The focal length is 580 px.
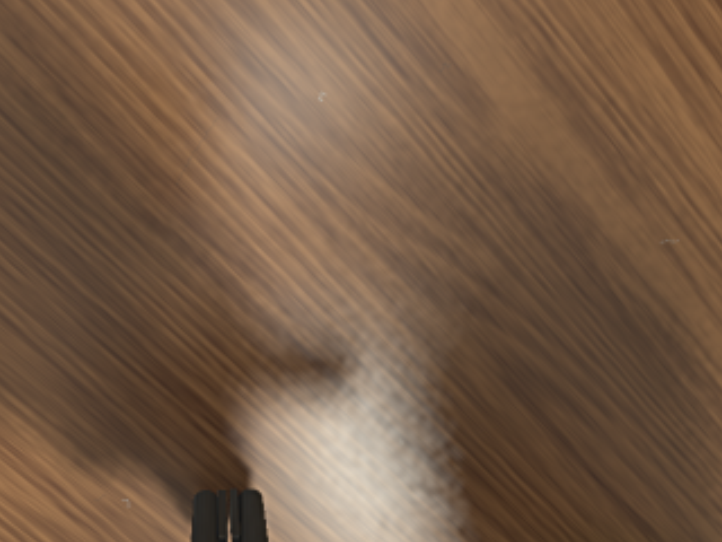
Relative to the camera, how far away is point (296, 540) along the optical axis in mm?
153

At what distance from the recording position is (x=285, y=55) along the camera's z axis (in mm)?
123

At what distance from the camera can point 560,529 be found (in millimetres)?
171

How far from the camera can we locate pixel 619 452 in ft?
0.55

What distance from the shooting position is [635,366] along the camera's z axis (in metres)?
0.16

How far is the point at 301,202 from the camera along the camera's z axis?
131 mm

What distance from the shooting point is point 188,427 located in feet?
0.45

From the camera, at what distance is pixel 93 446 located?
133 millimetres

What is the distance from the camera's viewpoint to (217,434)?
0.460 feet
